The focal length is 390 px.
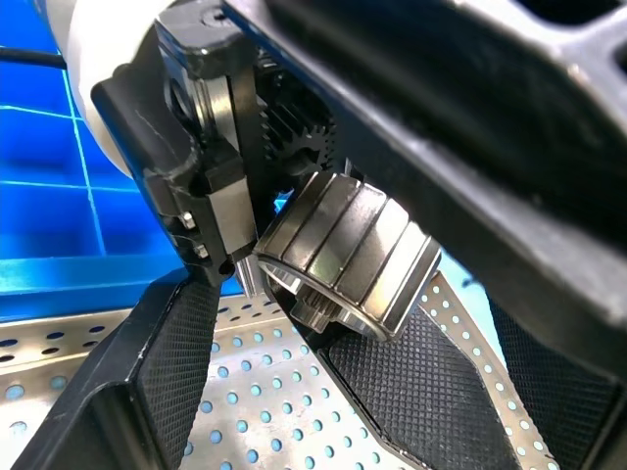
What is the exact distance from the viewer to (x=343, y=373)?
8.5cm

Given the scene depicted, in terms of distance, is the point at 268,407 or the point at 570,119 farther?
the point at 268,407

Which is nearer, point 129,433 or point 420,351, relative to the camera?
point 129,433

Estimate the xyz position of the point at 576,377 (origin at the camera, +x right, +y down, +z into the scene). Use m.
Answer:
(0.043, 0.022, 0.062)

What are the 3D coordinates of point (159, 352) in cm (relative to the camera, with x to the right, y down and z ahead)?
(-2.5, 1.9, 6.4)

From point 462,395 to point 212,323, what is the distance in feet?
0.19

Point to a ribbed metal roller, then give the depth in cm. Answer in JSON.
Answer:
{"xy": [348, 257], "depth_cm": 7.1}

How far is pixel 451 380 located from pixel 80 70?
0.10m

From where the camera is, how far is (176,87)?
0.203 feet

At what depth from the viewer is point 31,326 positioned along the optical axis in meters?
0.15

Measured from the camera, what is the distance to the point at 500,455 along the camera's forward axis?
0.07 meters

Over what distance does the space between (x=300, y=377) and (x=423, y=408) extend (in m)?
0.18

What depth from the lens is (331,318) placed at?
0.08 meters

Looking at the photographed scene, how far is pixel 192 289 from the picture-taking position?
80 mm

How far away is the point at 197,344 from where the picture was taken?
8.0cm

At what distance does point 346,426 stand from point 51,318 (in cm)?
17.6

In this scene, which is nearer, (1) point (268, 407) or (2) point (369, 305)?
(2) point (369, 305)

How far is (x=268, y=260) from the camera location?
0.07m
